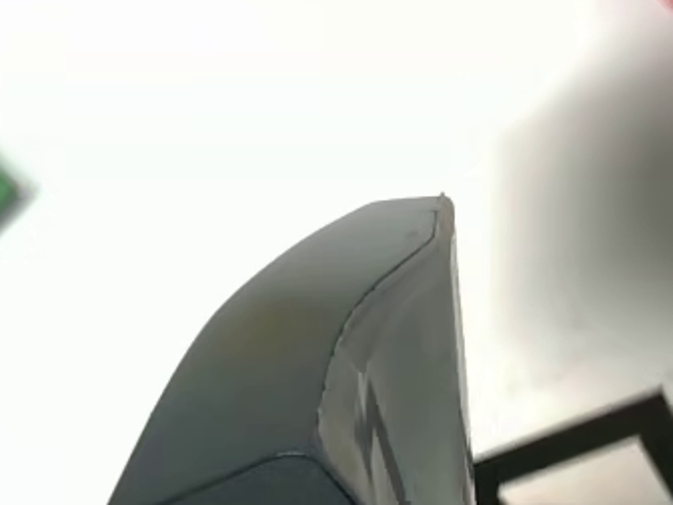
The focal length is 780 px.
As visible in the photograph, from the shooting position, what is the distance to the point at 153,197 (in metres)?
0.289

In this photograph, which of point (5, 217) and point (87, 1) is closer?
point (87, 1)

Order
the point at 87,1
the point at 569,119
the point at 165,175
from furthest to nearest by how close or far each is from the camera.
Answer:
the point at 165,175 > the point at 87,1 > the point at 569,119

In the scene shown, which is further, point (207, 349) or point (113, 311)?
point (113, 311)

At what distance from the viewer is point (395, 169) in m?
0.262

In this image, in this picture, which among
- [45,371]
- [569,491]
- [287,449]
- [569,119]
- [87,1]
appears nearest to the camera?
[287,449]

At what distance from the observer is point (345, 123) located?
0.259 meters

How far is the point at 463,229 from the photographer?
0.266m

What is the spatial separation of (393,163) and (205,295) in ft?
0.300

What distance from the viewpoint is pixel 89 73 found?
0.273m

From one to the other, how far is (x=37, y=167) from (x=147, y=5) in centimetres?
7.6

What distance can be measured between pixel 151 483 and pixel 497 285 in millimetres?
209

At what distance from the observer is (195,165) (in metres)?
0.279

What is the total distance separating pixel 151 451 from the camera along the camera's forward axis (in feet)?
0.263

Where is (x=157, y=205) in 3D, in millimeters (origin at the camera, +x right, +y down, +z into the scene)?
(-63, -16, 290)

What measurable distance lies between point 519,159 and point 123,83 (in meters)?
0.133

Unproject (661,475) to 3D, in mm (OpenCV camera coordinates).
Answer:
(128, 88, 291)

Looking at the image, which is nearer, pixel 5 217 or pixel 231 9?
pixel 231 9

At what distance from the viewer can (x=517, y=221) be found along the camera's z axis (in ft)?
0.850

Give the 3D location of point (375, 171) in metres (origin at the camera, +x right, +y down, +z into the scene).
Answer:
(0.014, -0.027, 0.264)

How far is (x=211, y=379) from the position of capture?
88 mm

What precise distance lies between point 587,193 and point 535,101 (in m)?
0.035

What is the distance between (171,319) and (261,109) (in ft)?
0.313
